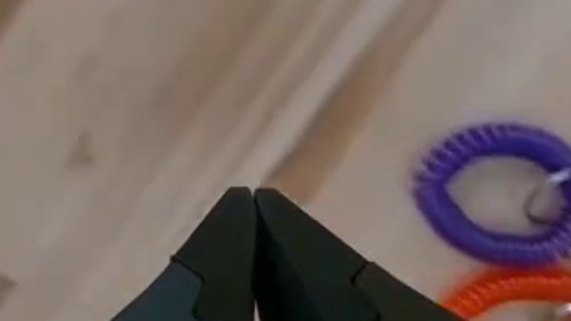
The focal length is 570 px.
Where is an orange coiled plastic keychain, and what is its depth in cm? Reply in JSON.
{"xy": [502, 286], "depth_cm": 18.2}
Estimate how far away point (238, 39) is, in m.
0.169
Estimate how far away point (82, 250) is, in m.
0.184
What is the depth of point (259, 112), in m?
0.175
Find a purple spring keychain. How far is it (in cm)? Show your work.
Location: (524, 142)
Endpoints: (478, 256), (541, 130)
Size in the image = sqrt((541 - 478)^2 + (256 - 130)^2) = 141 px
Real size ≈ 4.4 cm
Distance = focal length * real size / size in the image = 570 * 4.4 / 141 = 17.8 cm
